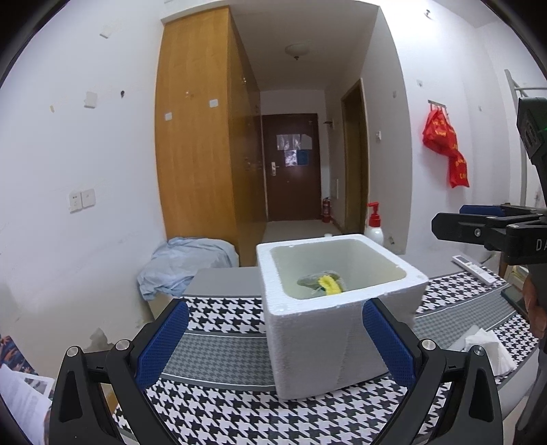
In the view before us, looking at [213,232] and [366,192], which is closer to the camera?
[213,232]

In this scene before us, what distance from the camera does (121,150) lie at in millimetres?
922

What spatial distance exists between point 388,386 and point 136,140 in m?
1.604

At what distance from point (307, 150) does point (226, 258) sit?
298.7 centimetres

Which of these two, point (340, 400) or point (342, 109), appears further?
point (342, 109)

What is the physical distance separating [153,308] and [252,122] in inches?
92.99

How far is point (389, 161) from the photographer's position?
1.507 m

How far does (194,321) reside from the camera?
38.6 centimetres

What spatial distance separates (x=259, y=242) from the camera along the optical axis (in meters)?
2.749

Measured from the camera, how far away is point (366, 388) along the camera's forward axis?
0.217 meters

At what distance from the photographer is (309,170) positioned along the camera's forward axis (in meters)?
3.731

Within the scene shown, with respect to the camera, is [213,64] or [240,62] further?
[240,62]

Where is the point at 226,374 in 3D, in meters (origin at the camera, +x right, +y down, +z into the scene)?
(-0.073, 0.205, 0.265)

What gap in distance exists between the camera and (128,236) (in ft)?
3.441

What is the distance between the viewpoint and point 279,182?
12.530 ft

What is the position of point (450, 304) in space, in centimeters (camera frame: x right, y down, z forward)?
(39.5, 14.9, 33.6)

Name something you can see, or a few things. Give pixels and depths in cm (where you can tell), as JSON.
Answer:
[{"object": "crumpled white tissue", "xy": [499, 355]}, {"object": "yellow ribbed sponge", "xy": [329, 285], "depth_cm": 25.4}, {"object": "white foam box", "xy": [341, 329], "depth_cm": 17.9}]

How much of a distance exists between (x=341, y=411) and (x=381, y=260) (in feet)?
0.690
